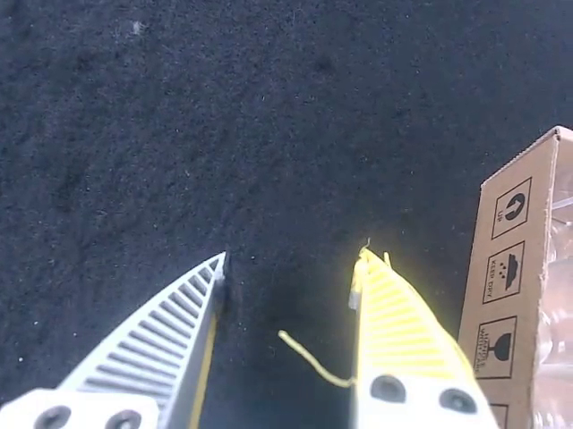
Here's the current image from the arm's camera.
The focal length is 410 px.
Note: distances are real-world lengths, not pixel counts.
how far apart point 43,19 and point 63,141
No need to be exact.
I get 79 mm.

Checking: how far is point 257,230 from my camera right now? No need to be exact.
It's about 190 mm away.

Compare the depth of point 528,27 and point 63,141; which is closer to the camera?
Point 63,141 is in front.

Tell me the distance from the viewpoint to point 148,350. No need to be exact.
It's roughly 88 mm from the lens.

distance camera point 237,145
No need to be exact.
207 mm.

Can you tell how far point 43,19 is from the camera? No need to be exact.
Roughly 218 mm.

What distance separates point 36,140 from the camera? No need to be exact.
Looks like 190 mm.

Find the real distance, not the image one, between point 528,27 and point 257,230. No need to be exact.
259 mm

